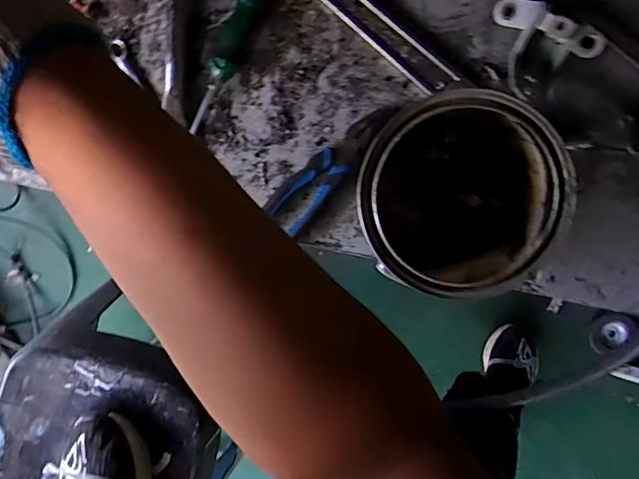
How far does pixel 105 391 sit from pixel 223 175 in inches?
21.31

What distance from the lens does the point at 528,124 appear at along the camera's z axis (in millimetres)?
373

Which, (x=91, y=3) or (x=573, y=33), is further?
(x=91, y=3)

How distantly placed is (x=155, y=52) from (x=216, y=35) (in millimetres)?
70

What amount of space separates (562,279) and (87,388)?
0.595 m

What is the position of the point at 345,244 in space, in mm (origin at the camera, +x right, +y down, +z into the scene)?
(29, 5, 538)

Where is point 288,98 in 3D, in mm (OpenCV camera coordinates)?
(-33, -150, 523)

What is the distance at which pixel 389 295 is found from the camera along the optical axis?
3.685ft

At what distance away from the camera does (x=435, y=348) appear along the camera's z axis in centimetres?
105.4

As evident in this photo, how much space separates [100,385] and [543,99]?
0.620m

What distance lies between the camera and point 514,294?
1041 millimetres

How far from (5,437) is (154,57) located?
20.91 inches

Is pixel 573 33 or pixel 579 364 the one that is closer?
pixel 573 33

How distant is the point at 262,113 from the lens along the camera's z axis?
0.527m

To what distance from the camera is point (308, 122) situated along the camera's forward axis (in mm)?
526

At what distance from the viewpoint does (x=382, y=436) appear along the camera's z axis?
241 mm

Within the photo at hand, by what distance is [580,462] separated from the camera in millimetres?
1042

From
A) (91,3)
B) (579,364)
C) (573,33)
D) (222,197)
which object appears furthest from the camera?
(579,364)

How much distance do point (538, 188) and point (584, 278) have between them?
153 mm

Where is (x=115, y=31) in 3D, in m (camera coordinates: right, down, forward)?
(-0.219, -0.223, 0.529)

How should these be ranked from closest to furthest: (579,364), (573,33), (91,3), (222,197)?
1. (222,197)
2. (573,33)
3. (91,3)
4. (579,364)

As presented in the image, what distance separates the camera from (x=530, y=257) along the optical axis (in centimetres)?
38.5

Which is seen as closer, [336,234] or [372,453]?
[372,453]
